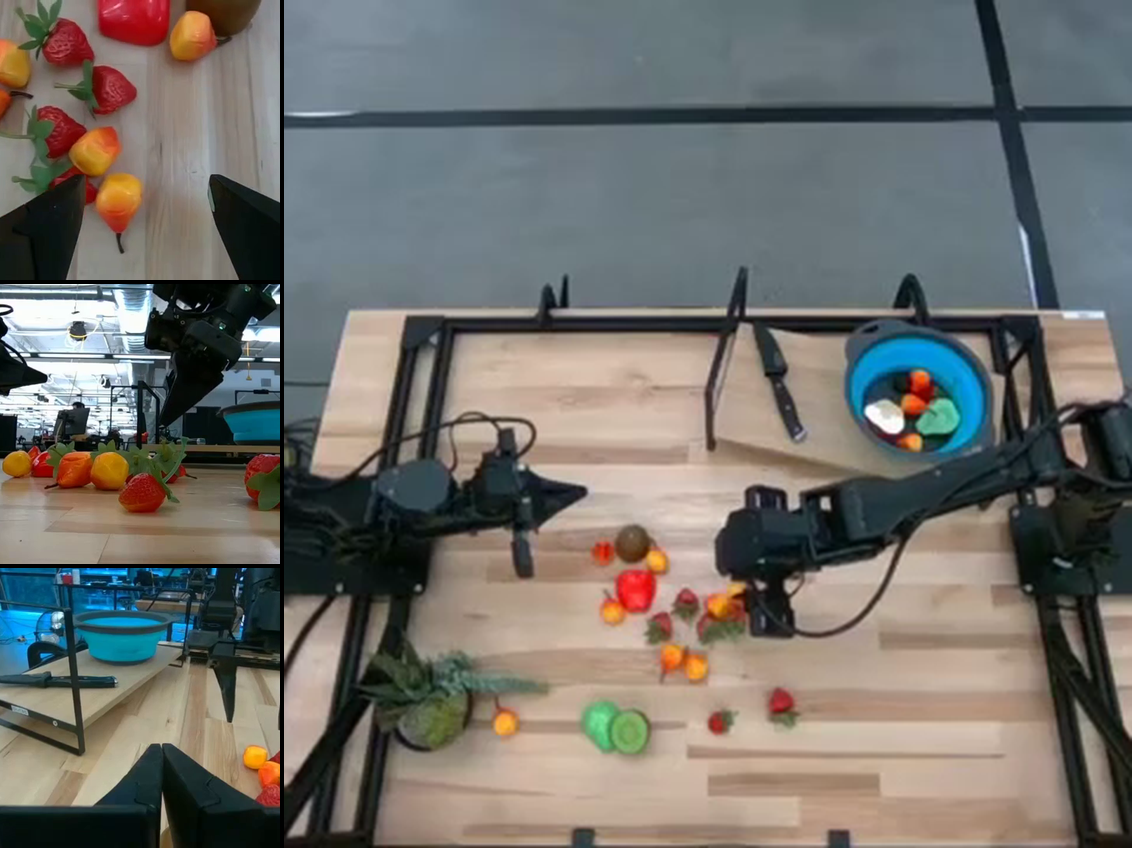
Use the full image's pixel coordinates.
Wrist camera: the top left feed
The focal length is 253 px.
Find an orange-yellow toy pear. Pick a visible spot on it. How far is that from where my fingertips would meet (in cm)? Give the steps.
Where the fingertips would meet: pixel (148, 183), depth ≈ 10.9 cm
Orange-yellow toy pear: pixel (117, 197), depth ≈ 14.5 cm
Forward = object depth − fingertip depth = 14.5 − 10.9 = 3.6 cm
Right of the fingertips ≈ -1.4 cm
Down from the fingertips ≈ 1.4 cm
Distance = √(forward² + right² + down²) = √(3.6² + (-1.4)² + 1.4²) = 4.1 cm
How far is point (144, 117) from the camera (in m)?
0.180
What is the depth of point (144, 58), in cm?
18.8
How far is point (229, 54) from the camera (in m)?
0.189
